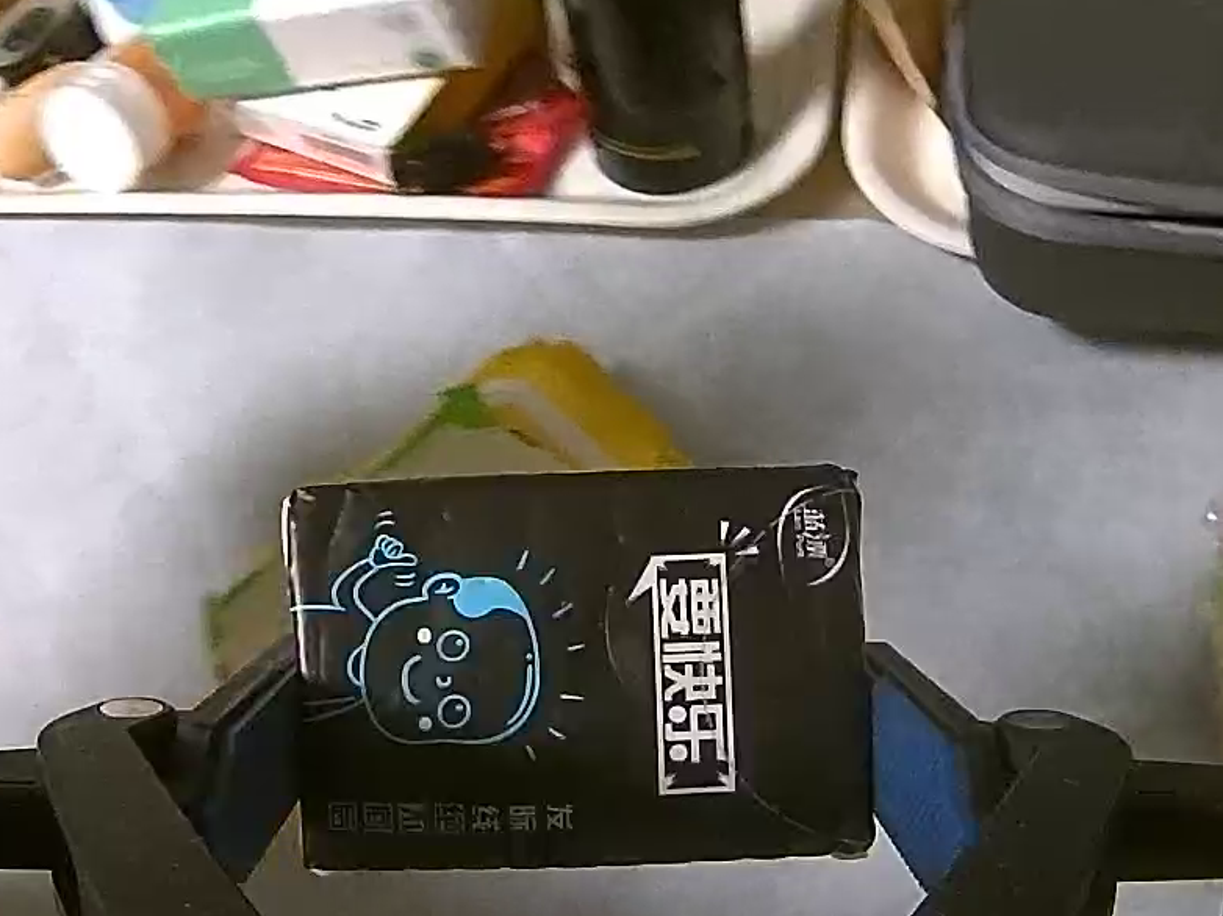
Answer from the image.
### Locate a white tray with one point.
(x=731, y=193)

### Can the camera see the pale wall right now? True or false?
False.

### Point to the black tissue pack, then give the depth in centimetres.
(x=577, y=665), 12.3 cm

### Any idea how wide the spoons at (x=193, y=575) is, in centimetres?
No spoons in this image.

